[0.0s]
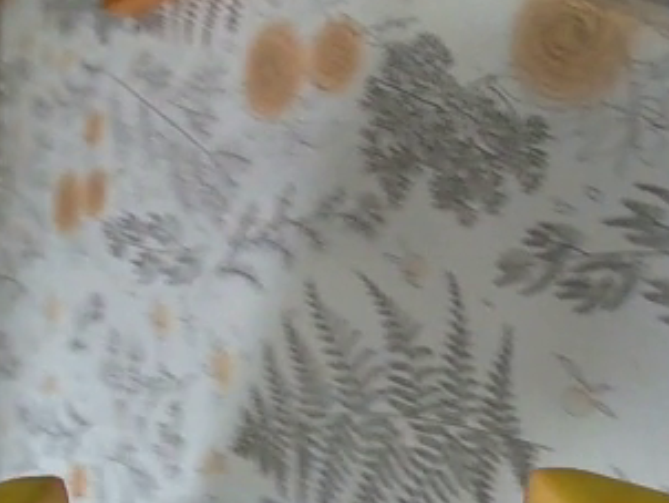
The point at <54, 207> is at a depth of 53.8cm.
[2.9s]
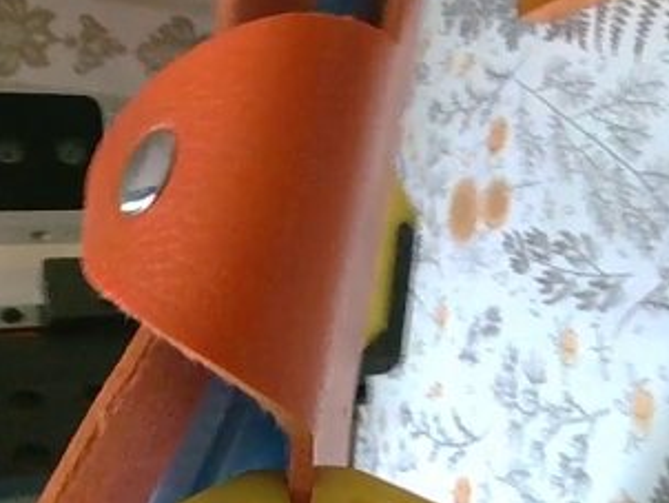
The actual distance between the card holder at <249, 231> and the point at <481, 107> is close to 45.5cm.
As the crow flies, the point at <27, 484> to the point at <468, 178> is 38.9cm.
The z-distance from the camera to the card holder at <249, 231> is 8.1cm.
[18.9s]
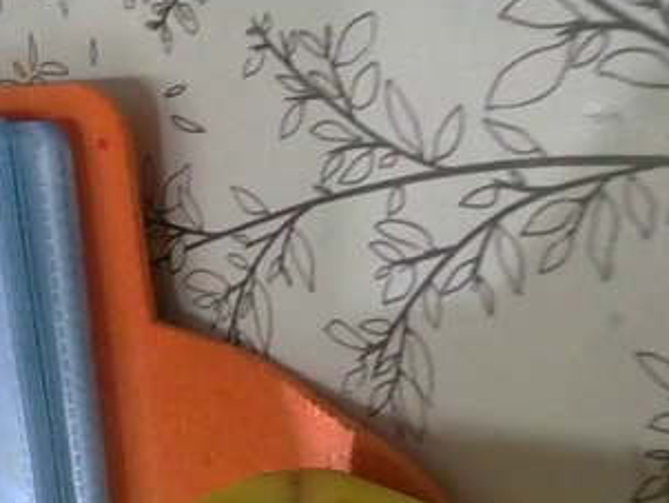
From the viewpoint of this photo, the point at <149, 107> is 10.9cm away.
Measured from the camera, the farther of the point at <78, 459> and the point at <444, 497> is the point at <78, 459>.
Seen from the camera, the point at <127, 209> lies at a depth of 10.8cm.
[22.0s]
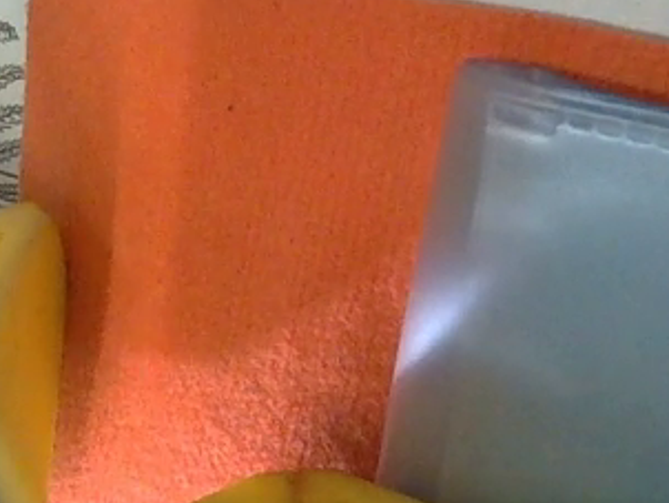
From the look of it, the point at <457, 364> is 8.6cm from the camera.
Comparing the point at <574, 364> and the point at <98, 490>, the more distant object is the point at <98, 490>.
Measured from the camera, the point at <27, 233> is 11.0cm away.
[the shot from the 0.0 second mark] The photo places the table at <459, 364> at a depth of 28.0cm.
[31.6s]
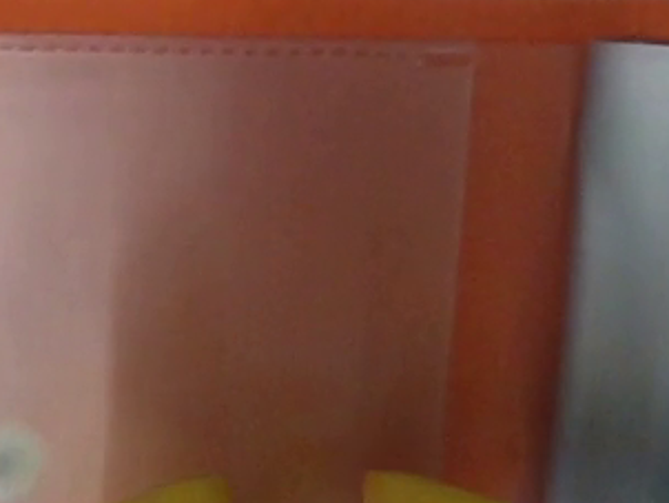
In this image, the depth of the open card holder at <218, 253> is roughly 8.8cm.
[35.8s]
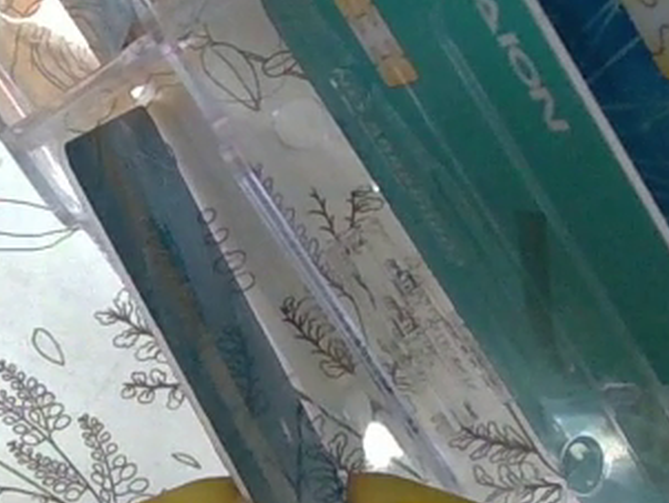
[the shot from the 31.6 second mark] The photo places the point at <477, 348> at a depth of 9.5cm.
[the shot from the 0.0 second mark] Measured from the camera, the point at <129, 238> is 45.7cm away.
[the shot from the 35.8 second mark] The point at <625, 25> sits 6.8cm from the camera.
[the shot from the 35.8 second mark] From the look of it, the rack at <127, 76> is 12.8cm from the camera.
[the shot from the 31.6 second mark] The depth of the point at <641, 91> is 8.6cm.
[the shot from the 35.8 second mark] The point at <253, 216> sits 13.5cm from the camera.
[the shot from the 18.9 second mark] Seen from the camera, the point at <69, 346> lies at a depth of 11.3cm.
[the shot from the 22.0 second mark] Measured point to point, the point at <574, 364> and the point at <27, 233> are 7.0cm apart.
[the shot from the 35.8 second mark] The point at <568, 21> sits 7.2cm from the camera.
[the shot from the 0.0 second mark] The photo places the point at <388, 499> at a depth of 30.3cm.
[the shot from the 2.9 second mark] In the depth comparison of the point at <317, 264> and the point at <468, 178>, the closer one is the point at <317, 264>.
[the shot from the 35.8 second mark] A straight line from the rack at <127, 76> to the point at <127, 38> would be 0.6cm long.
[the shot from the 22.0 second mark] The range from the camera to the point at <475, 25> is 8.1cm.
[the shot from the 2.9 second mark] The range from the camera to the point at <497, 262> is 48.7cm.
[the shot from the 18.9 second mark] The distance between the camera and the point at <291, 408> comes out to 10.0cm.
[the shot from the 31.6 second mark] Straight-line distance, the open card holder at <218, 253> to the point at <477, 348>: 3.0cm.
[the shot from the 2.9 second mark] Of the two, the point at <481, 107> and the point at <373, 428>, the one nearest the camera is the point at <481, 107>.
